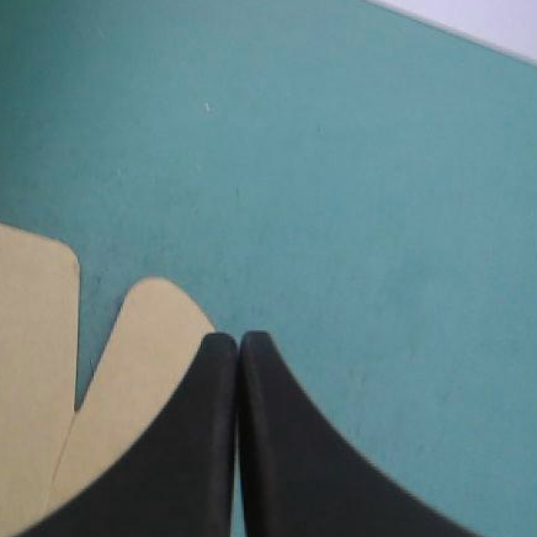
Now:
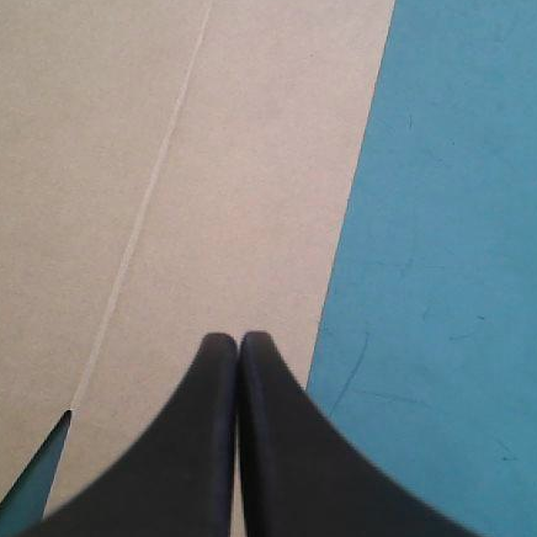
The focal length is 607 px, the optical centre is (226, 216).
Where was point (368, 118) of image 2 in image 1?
out of view
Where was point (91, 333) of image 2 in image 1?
out of view
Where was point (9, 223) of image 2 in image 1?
out of view
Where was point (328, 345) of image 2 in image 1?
out of view
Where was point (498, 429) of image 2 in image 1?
out of view
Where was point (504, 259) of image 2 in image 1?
out of view
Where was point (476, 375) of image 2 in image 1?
out of view
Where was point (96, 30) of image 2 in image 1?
out of view
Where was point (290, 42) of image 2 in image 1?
out of view
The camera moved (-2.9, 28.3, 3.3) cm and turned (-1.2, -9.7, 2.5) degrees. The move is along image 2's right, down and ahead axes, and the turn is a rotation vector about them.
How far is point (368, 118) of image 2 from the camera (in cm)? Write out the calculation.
Match in image 1: out of view, so can't triangulate
Estimated depth: about 32.7 cm
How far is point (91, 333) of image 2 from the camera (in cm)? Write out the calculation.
Match in image 1: out of view, so can't triangulate
Estimated depth: about 28.7 cm
